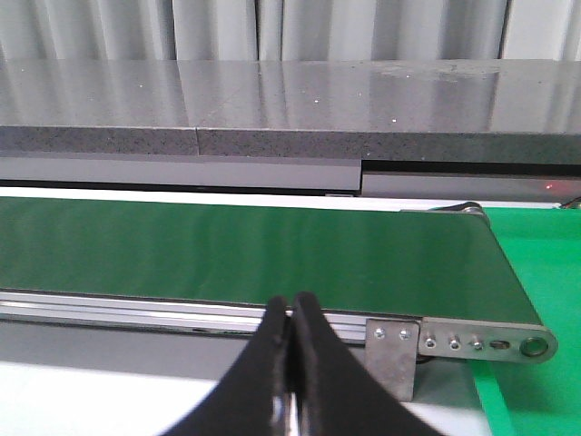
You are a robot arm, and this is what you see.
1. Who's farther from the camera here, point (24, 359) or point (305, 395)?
point (24, 359)
